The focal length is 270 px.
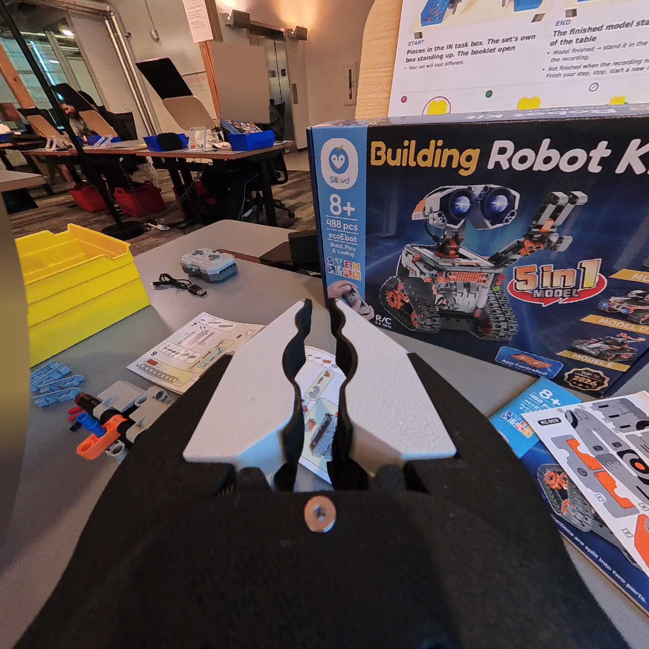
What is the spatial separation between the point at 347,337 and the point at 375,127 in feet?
0.711

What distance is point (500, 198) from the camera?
8.35 inches

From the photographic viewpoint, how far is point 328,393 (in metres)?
0.284

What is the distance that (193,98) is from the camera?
1.913m

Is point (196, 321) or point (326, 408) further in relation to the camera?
point (196, 321)

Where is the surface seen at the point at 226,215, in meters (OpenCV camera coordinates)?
(-0.993, -1.106, 2.772)

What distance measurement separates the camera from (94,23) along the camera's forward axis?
4.846m

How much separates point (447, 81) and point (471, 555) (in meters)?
0.399

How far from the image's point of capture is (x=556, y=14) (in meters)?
0.246

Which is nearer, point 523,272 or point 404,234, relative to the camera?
point 523,272

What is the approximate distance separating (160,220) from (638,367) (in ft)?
12.421

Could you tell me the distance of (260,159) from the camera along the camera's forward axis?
2138 millimetres

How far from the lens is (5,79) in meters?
3.887

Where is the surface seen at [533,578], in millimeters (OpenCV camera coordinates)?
(33, 40, 43)

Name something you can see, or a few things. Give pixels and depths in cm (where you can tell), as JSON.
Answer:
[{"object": "black USB cable", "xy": [181, 282]}, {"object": "open instruction booklet", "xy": [189, 351], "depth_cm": 35.1}, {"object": "yellow bin", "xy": [77, 281], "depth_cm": 35.2}, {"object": "sticker sheet", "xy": [597, 456], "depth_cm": 22.0}, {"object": "upright kit box", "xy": [491, 245], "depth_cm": 23.5}]

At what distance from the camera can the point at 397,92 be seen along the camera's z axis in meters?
0.310

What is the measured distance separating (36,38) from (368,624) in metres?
8.318
